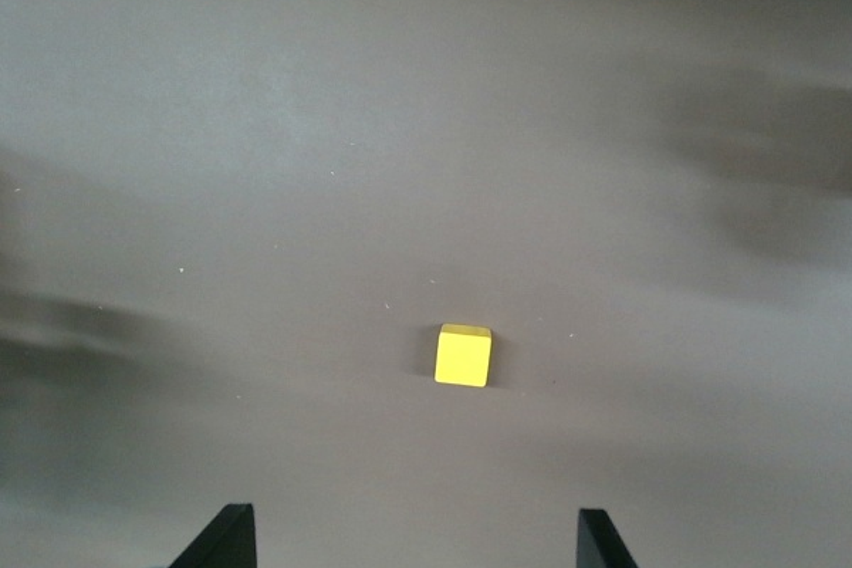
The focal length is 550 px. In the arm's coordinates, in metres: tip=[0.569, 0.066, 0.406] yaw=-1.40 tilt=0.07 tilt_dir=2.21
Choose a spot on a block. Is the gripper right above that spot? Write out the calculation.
Block: pixel (465, 354)
Going straight down, the gripper lands at: (468, 321)
Error right in the picture ≈ -0.002 m
Error up in the picture ≈ -0.025 m
Picture right, in the arm's axes = (cos(yaw), sin(yaw)) = (cos(-1.40), sin(-1.40)) = (0.170, -0.985)
Picture up, in the arm's axes = (-sin(yaw), cos(yaw)) = (0.985, 0.170)
Move = error right × picture right + error up × picture up = -0.002 × (0.170, -0.985) + (-0.025) × (0.985, 0.170) = (-0.025, -0.002) m
Goal = tip + move = (0.569, 0.066) + (-0.025, -0.002) = (0.544, 0.064) m
Length of the move = √((-0.025)² + (-0.002)²) = 0.025 m
Lined up (within 0.02 m)? 0.025 ≥ 0.02, so no
